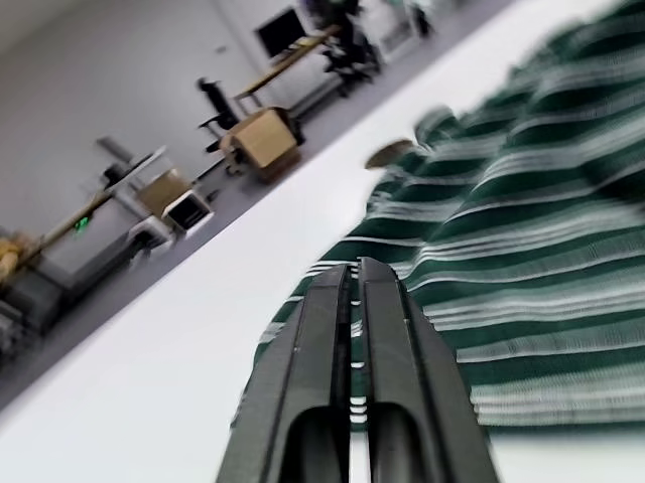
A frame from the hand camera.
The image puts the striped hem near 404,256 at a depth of 21.0 cm.
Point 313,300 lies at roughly 7.4 cm from the camera.
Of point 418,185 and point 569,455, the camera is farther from point 418,185.
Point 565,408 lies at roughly 11.9 cm from the camera.
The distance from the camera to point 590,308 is 13.6 cm.
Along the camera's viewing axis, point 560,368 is 12.7 cm out.
